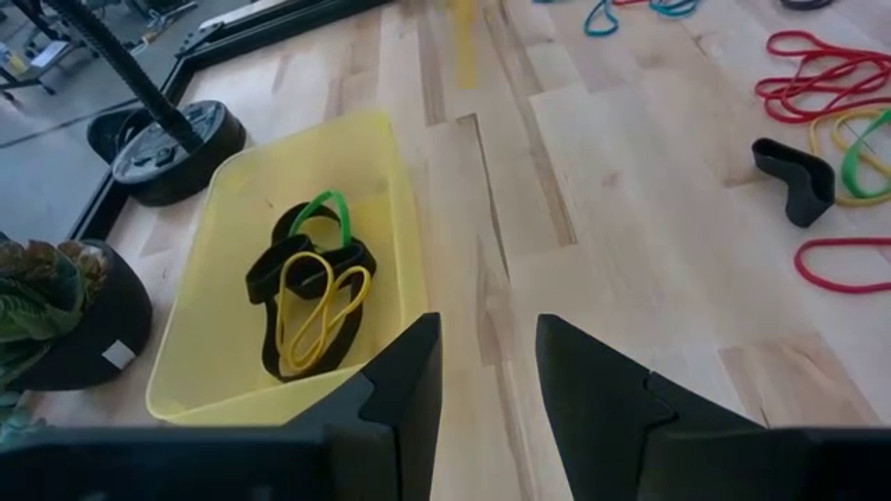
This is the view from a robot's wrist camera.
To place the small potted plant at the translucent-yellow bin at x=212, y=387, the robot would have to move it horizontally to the right in the image.
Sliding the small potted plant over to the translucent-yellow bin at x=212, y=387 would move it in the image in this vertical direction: down.
